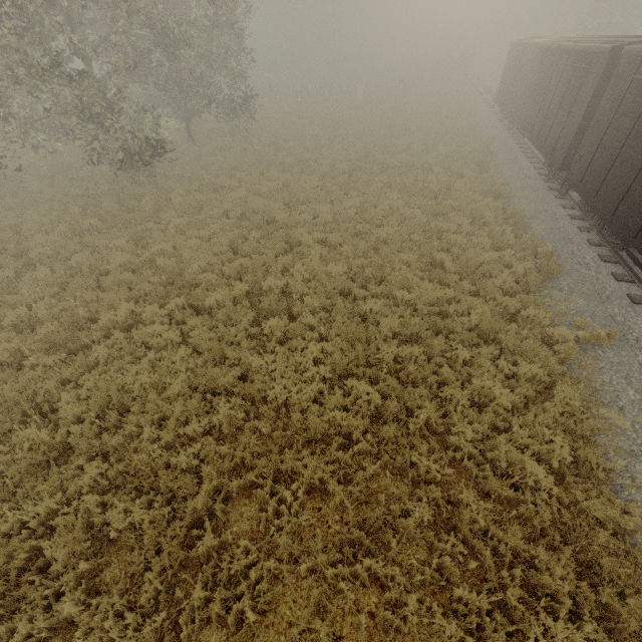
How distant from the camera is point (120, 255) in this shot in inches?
396

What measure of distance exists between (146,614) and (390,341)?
21.4ft

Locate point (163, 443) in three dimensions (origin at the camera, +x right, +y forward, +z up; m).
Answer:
(-2.66, 5.40, -2.07)

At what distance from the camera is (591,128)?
10.4 metres

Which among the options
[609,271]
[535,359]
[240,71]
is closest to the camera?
[535,359]

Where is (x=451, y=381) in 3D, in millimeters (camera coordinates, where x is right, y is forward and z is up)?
(2718, 6664, -1260)

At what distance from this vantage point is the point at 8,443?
5.44m

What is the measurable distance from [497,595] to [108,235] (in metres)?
14.5

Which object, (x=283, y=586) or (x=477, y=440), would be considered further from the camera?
(x=477, y=440)

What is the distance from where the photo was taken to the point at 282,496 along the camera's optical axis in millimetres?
5355

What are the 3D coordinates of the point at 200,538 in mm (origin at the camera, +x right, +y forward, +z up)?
(-1840, 4887, -3306)

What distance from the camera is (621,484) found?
5.17 meters

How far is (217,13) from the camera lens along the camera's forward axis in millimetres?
16281

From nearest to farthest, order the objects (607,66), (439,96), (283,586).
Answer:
(283,586), (607,66), (439,96)

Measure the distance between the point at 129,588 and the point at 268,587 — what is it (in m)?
1.97

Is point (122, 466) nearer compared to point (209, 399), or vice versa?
point (122, 466)

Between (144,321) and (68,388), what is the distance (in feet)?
7.44

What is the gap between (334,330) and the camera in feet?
26.0

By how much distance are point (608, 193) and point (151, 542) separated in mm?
13153

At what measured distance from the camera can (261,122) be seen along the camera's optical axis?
28375 mm

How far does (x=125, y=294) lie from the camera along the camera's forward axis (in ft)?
29.1

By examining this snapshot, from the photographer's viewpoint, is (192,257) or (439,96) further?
(439,96)
